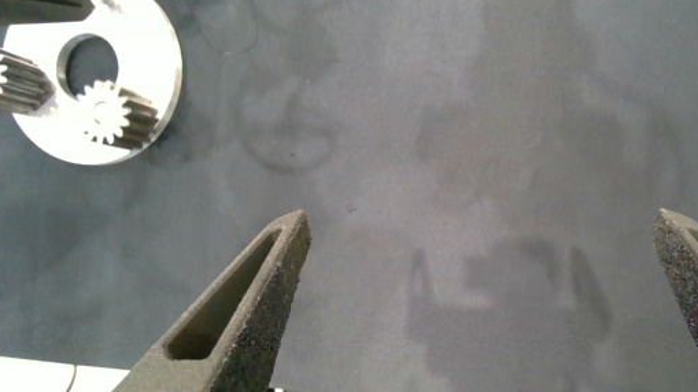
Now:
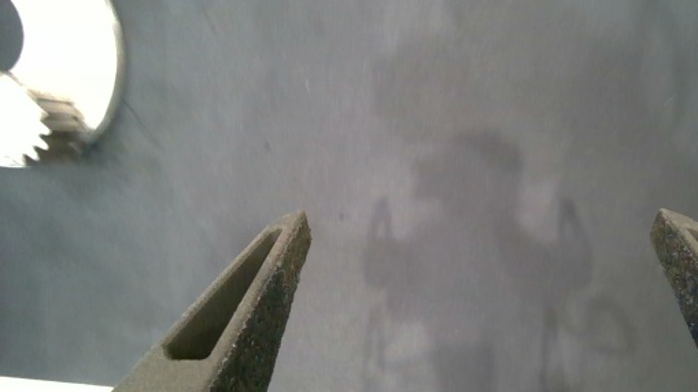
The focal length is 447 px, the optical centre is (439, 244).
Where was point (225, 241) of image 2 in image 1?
[254, 235]
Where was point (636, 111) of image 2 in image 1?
[596, 110]
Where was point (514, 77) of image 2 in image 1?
[490, 89]
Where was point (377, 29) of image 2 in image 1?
[380, 59]
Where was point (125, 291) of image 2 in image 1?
[170, 281]
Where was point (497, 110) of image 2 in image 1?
[477, 115]
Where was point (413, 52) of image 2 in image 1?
[408, 75]
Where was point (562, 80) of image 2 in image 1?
[530, 88]
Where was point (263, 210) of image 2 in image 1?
[287, 206]
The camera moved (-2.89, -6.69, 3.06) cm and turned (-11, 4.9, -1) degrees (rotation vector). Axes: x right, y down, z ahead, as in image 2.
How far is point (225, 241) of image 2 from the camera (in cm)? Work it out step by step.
Same point in image 1: (254, 235)
Lens distortion: small
Corrected for the turn = (254, 235) rotated by (11, -4.9, 1) degrees = (203, 142)
Shift in y = 142 − 241 = -99 px
Pixels from centre = 142 − 244 = -102 px
Depth = (focal length × move down − pixels from centre × move ahead) ÷ shift = (447 × (-6.69) − (-102) × 3.06) ÷ (-99) = (-2990.43 − (-312.12)) ÷ (-99) = -2678.31 ÷ (-99) = 27.1 cm
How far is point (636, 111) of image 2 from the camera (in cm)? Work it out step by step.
Same point in image 1: (596, 110)
Lens distortion: small
Corrected for the turn = (596, 110) rotated by (11, -4.9, 1) degrees = (568, 17)
Shift in y = 17 − 111 = -94 px
Pixels from centre = 17 − 244 = -227 px
Depth = (focal length × move down − pixels from centre × move ahead) ÷ shift = (447 × (-6.69) − (-227) × 3.06) ÷ (-94) = (-2990.43 − (-694.62)) ÷ (-94) = -2295.81 ÷ (-94) = 24.4 cm
